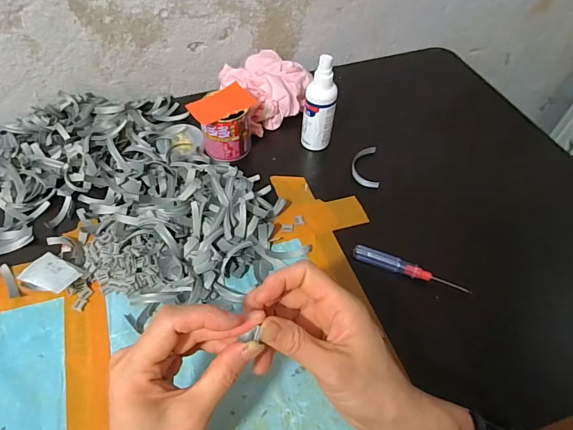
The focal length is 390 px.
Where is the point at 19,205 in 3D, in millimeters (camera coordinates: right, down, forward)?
(-334, -11, 460)

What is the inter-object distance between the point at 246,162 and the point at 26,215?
0.957 ft

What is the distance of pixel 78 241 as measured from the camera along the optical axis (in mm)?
434

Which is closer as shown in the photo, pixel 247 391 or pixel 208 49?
pixel 247 391

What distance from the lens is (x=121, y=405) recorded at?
8.65 inches

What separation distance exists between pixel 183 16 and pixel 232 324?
46.1cm

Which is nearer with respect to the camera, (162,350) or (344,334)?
(162,350)

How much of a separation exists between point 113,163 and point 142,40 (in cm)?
18.1

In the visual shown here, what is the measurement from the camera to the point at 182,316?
0.748 feet

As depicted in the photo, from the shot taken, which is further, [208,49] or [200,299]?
[208,49]

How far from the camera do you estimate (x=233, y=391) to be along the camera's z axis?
354 mm

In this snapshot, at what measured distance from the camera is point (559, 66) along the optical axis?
89.3 centimetres

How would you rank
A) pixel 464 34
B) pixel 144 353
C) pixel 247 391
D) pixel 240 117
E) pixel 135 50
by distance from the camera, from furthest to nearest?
pixel 464 34 → pixel 135 50 → pixel 240 117 → pixel 247 391 → pixel 144 353

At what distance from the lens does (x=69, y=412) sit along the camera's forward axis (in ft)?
1.077

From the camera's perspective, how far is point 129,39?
52.6 cm

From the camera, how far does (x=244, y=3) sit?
1.798ft

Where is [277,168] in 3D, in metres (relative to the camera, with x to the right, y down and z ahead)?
(-0.014, -0.066, 0.563)

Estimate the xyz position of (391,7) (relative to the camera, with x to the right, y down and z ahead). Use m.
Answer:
(0.165, -0.331, 0.645)

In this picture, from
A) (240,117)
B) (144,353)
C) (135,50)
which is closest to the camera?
(144,353)

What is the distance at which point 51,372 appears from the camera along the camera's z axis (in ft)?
1.144

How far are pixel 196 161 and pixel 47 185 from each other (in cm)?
19.4

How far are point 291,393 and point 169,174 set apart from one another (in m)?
0.296

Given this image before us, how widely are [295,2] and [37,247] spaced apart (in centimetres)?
48.1
